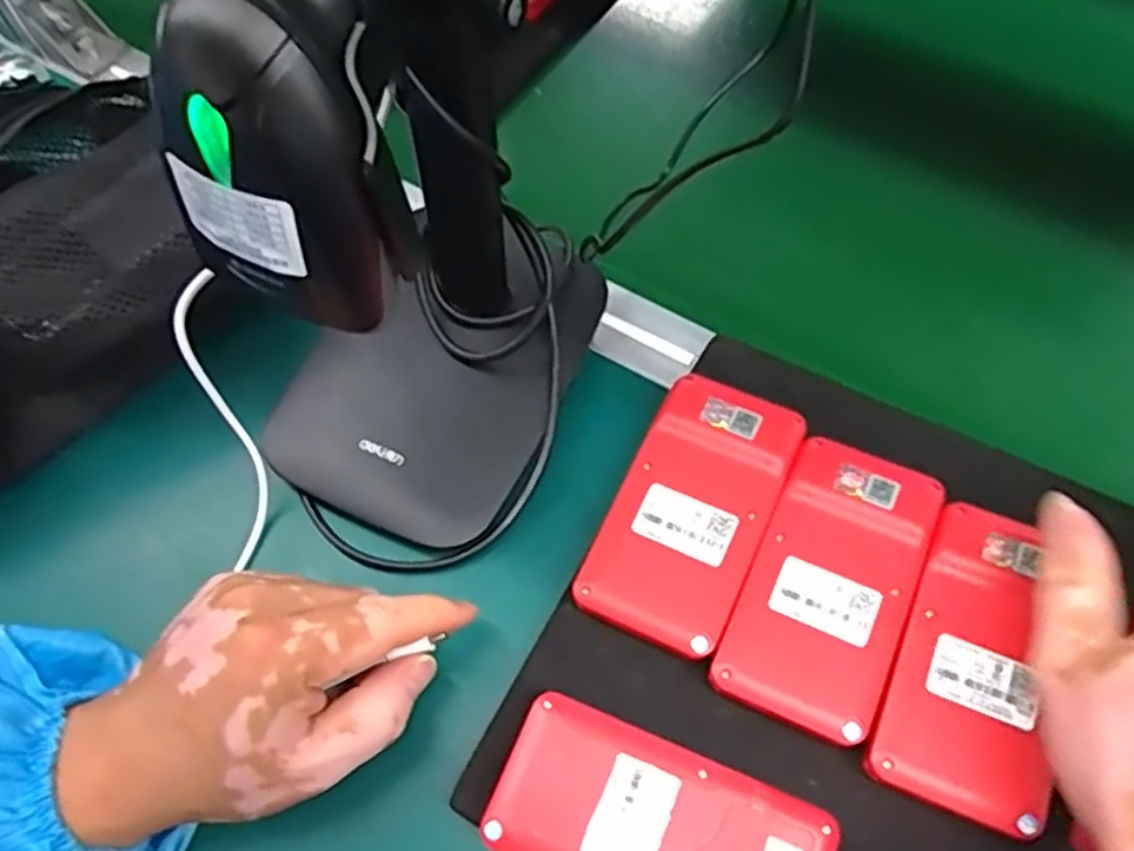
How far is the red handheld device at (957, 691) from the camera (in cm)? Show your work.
Opposite edges: (1036, 532), (948, 812)
Actual size ≈ 11.3 cm
Apparent size = √((1036 - 948)² + (812 - 532)²) = 294 px
Focal length ≈ 820 px
Depth = focal length · actual size / apparent size = 820 · 11.3 / 294 = 31.5 cm
